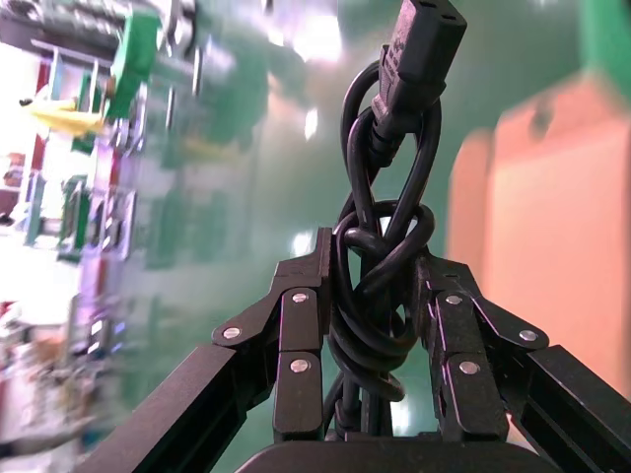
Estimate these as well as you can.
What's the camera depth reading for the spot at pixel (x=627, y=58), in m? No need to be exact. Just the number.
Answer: 0.35
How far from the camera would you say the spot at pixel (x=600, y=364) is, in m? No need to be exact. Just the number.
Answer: 0.33
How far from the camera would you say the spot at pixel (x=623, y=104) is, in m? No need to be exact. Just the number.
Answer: 0.35
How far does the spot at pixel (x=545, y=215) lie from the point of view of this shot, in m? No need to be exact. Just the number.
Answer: 0.39
